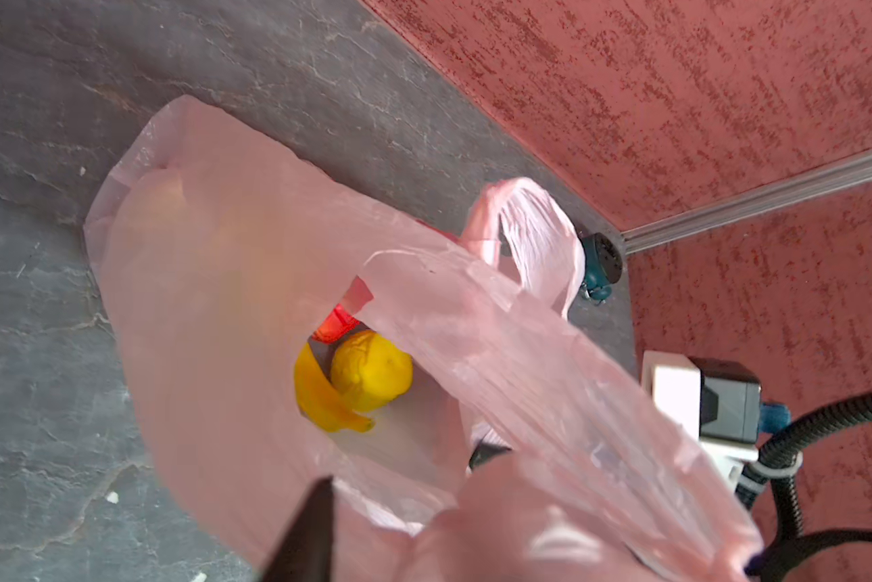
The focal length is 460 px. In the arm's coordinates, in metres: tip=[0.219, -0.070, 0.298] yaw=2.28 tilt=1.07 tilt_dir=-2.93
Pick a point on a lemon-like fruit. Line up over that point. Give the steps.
Lemon-like fruit: at (371, 369)
Going straight down, the gripper lands at: (405, 505)
Error right in the image ≈ 0.164 m (as if seen from straight overhead; perspective puts the point's pixel left of the landing spot)
Error up in the image ≈ 0.070 m
Image right, in the arm's axes = (cos(yaw), sin(yaw)) = (cos(2.28), sin(2.28)) = (-0.651, 0.759)
Image up, in the arm's axes = (-sin(yaw), cos(yaw)) = (-0.759, -0.651)
Move = error right × image right + error up × image up = 0.164 × (-0.651, 0.759) + 0.070 × (-0.759, -0.651) = (-0.160, 0.079) m
Goal = tip + move = (0.219, -0.070) + (-0.160, 0.079) = (0.059, 0.009) m
Length of the move = √((-0.160)² + 0.079²) = 0.178 m
Lined up to begin with (within 0.02 m)? 0.178 ≥ 0.02, so no
